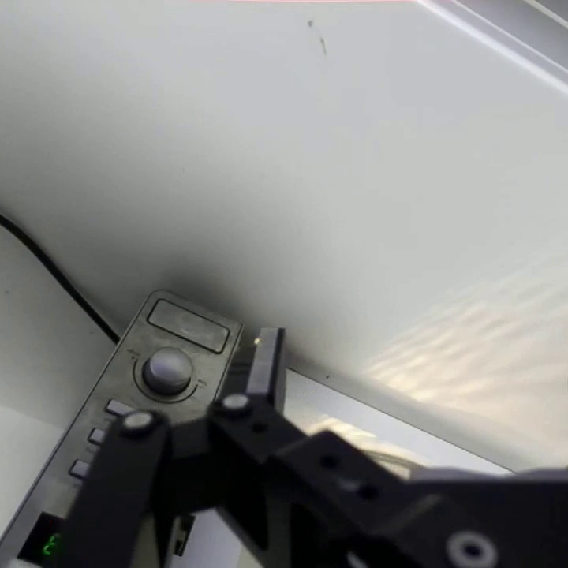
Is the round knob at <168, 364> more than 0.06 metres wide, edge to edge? No.
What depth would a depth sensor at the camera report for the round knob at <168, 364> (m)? Around 0.370 metres.
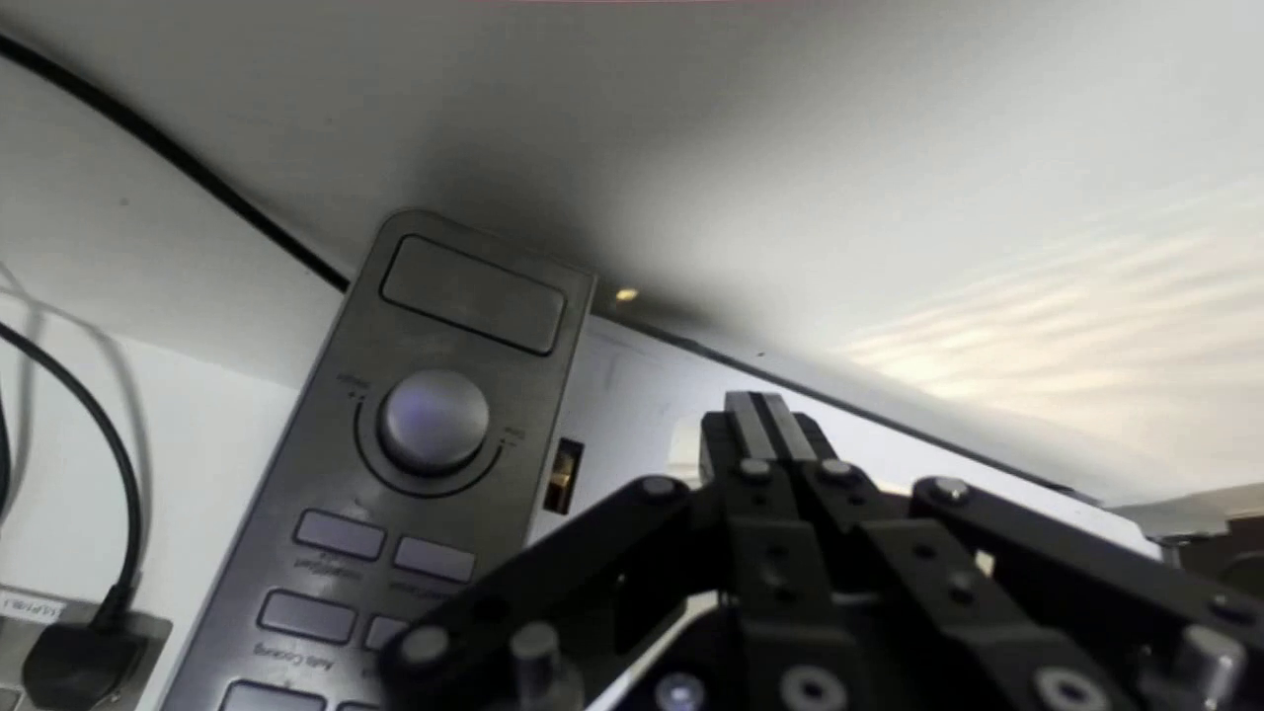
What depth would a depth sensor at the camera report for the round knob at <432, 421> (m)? Around 0.204 metres.
